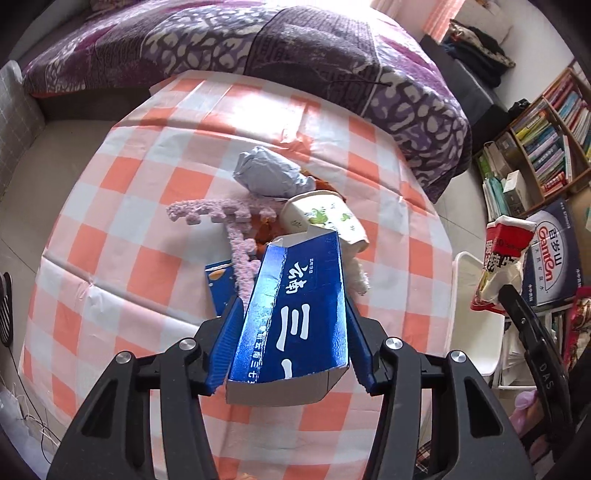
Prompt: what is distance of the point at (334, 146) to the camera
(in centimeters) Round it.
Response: It's 32 cm away.

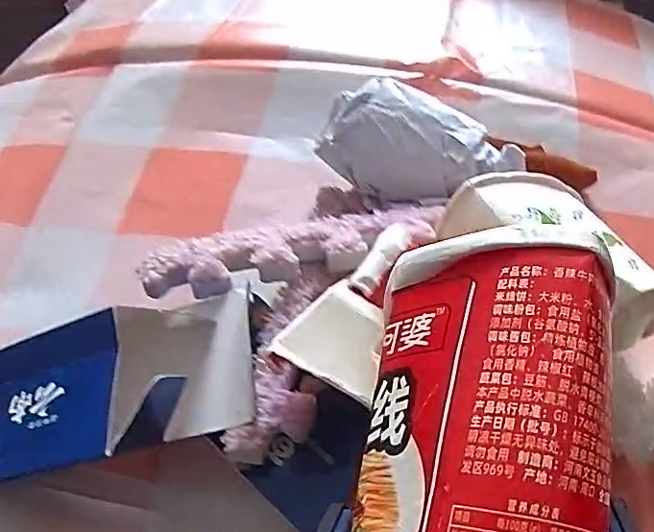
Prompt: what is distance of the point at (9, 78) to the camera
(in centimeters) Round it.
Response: It's 40 cm away.

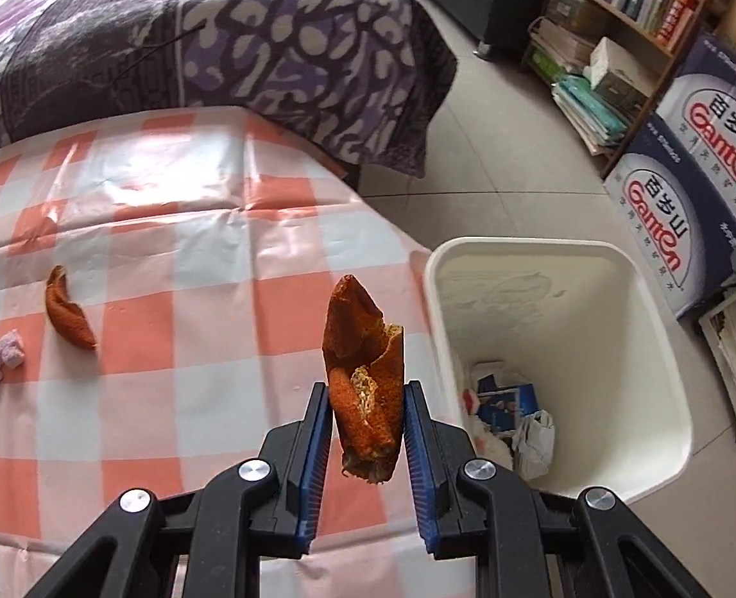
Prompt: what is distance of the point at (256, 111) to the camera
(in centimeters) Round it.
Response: It's 41 cm away.

